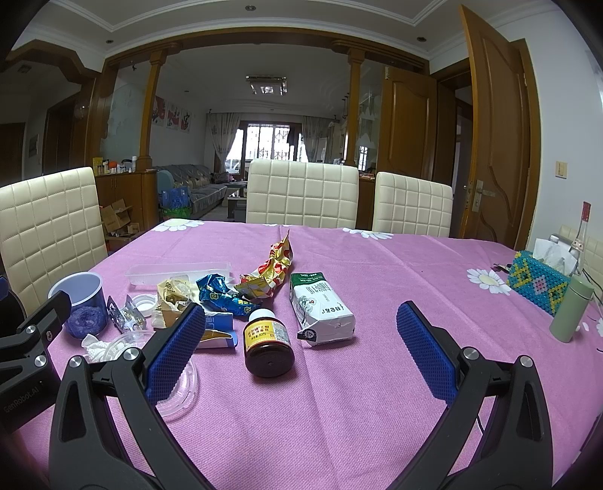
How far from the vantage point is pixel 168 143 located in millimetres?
3503

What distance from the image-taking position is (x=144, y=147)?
1.82 metres

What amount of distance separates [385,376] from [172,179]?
3018 mm

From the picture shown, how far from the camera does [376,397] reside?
0.565 feet

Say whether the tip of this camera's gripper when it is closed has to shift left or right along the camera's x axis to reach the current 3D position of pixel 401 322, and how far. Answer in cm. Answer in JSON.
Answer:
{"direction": "right", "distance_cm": 4.8}

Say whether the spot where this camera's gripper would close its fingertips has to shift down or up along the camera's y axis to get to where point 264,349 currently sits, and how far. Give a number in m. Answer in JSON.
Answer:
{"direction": "down", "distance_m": 0.053}

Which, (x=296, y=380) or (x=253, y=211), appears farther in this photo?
(x=253, y=211)

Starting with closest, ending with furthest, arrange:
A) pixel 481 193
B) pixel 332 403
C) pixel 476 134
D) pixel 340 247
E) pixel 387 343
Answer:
1. pixel 332 403
2. pixel 387 343
3. pixel 340 247
4. pixel 476 134
5. pixel 481 193

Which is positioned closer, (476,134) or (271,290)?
(271,290)

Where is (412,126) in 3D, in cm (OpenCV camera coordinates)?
(103.8, -108.2, 180.4)

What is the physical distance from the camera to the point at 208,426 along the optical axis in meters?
0.13

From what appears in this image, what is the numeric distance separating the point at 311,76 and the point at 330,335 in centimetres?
408.3

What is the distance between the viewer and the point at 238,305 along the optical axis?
0.872 feet

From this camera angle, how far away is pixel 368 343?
0.808 ft

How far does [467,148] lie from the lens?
249.3 cm

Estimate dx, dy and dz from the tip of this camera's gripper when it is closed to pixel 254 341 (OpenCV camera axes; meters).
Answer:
(-0.041, 0.049, 0.056)

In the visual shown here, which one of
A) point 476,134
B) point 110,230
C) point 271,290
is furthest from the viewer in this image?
point 110,230

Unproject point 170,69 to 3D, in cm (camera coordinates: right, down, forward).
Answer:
(-202.4, -267.1, 243.8)

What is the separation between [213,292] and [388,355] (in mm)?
221

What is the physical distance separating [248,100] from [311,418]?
18.558ft

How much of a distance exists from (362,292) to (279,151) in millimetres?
5155

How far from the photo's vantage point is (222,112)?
4770mm

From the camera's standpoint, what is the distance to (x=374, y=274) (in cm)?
43.0

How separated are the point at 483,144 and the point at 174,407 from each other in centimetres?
126.2

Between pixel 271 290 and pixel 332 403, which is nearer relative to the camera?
pixel 332 403

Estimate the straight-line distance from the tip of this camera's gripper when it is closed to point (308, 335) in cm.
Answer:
11.8

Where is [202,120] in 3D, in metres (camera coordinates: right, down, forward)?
(-2.437, -3.009, 4.816)
